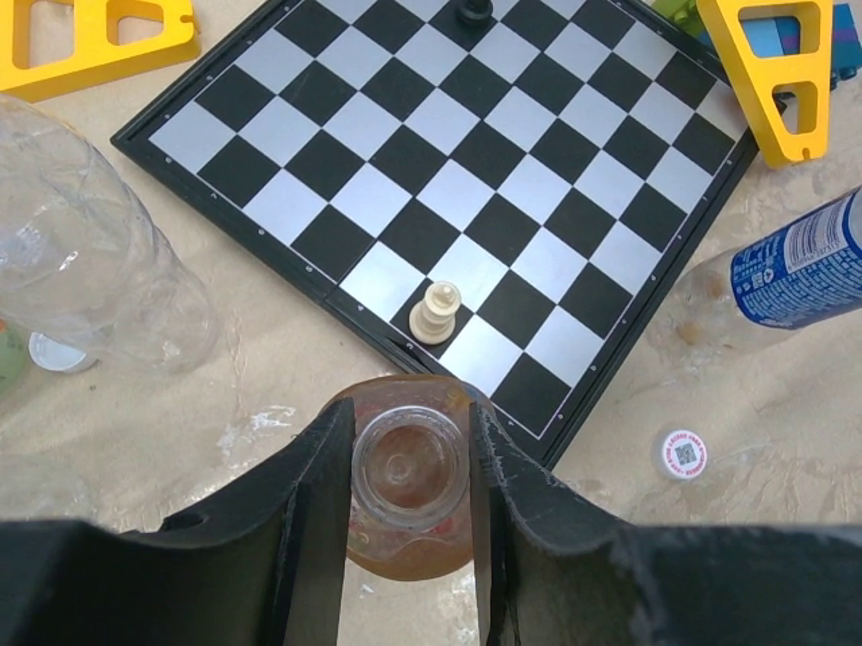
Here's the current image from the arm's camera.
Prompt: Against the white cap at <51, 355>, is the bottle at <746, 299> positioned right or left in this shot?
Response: Right.

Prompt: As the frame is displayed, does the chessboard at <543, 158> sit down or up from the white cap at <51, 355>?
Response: Up.

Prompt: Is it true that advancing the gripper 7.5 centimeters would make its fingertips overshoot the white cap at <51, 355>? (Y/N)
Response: N.

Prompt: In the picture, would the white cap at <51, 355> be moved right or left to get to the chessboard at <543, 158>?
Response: Right.

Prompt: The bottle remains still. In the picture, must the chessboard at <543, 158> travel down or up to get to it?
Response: Down.

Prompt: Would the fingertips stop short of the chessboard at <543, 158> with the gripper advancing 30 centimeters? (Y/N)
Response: N.

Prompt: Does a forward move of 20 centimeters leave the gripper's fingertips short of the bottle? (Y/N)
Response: N.

